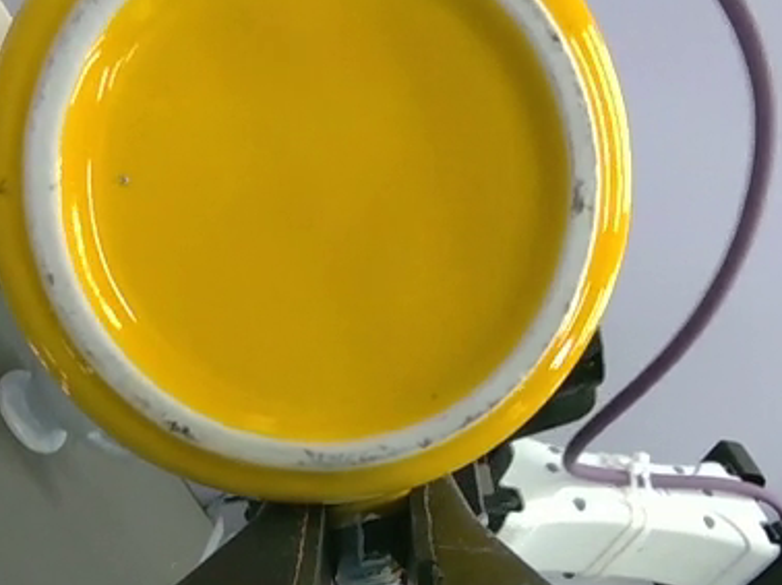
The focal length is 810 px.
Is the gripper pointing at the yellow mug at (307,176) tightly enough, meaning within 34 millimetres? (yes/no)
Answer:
No
